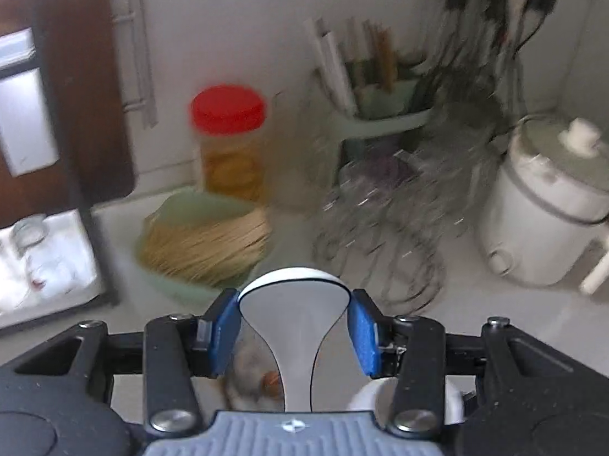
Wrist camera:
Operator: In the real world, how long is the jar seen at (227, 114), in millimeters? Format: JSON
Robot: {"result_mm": 136}
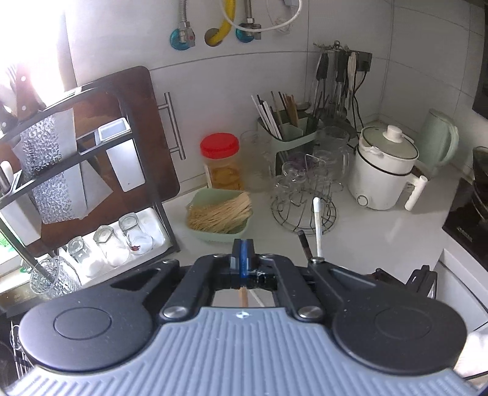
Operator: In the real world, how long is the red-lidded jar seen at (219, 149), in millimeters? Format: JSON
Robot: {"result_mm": 137}
